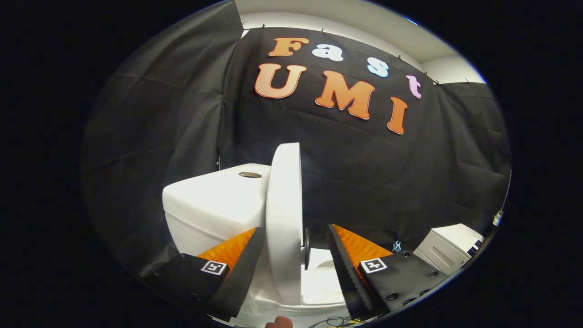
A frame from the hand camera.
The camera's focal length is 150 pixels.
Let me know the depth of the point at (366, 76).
Along the camera's viewing axis, the point at (366, 76) is 82.0 centimeters out.
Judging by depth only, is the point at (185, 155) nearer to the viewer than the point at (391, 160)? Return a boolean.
true
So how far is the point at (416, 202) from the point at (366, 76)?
The distance of the point at (416, 202) from the point at (366, 76) is about 128.3 centimeters.
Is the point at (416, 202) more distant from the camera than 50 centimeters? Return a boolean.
true
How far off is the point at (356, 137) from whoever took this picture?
From the viewpoint of this photo, the point at (356, 137) is 92.6 centimeters away.
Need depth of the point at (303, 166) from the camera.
The distance between the camera and the point at (303, 166) comes out to 99.2 centimeters.
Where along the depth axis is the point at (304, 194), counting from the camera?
In this image, the depth of the point at (304, 194) is roughly 103.3 centimeters.
